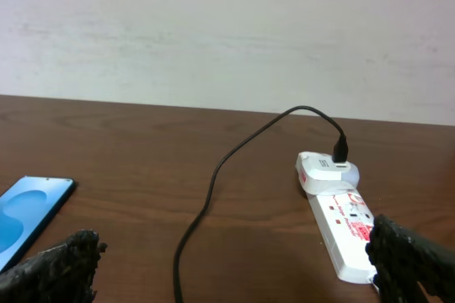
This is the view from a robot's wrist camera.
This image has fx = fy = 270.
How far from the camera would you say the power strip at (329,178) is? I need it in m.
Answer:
0.345
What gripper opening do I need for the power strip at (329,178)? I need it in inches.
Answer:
2.5
